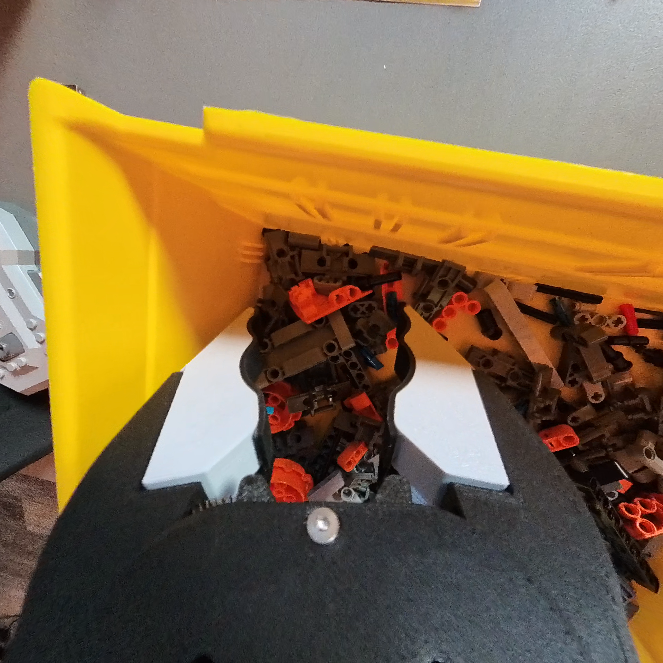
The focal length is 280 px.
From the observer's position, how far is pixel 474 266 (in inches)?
4.88

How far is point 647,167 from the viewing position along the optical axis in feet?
0.412

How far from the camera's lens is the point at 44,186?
0.190 feet

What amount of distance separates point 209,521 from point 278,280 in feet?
0.373

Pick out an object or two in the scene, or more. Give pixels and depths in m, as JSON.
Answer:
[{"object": "yellow bin", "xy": [107, 251], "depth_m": 0.072}, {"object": "orange brick", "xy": [323, 297], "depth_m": 0.131}]

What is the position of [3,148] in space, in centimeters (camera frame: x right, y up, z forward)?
(-19.1, 10.7, 16.2)

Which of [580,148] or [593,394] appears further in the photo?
[593,394]

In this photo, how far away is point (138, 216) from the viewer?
0.077 metres

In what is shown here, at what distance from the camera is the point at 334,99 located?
0.135m

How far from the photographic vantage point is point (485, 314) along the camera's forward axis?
144 mm

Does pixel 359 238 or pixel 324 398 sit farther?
pixel 324 398

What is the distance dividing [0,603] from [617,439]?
2.806 meters

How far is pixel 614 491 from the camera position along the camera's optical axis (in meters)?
0.144

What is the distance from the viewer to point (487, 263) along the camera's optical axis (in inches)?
4.43

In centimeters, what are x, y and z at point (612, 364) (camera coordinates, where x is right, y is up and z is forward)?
(14.2, -1.7, 14.1)

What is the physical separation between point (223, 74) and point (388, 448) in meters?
0.185

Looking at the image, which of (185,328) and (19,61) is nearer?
(185,328)
